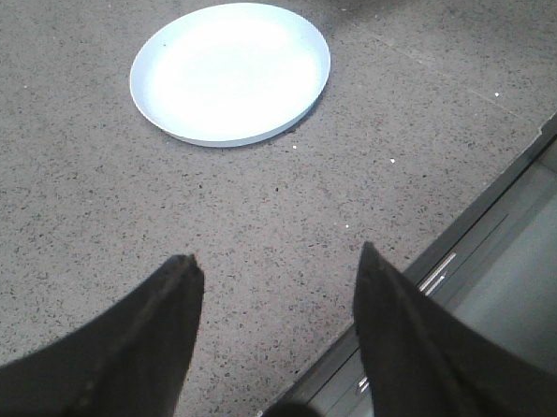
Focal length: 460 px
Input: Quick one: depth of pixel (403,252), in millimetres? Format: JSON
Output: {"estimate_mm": 324}
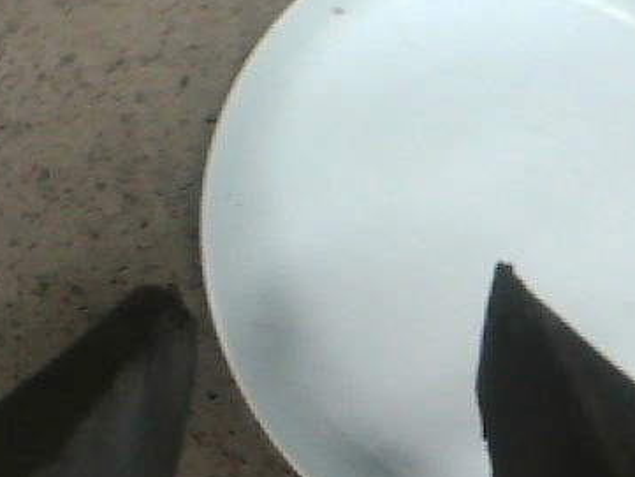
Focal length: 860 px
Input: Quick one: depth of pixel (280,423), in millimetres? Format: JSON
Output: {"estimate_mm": 209}
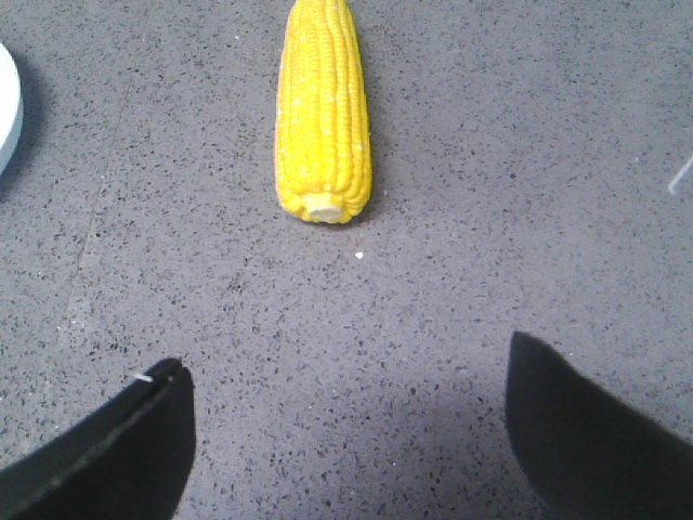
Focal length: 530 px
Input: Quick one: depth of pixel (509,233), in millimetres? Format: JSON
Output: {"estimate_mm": 291}
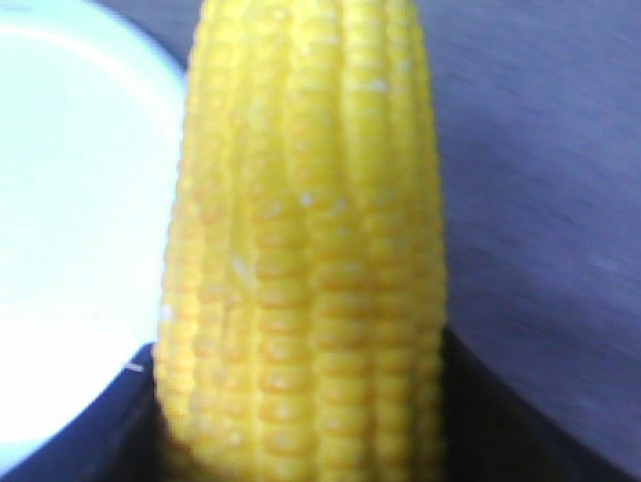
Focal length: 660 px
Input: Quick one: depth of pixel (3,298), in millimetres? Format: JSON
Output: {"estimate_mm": 236}
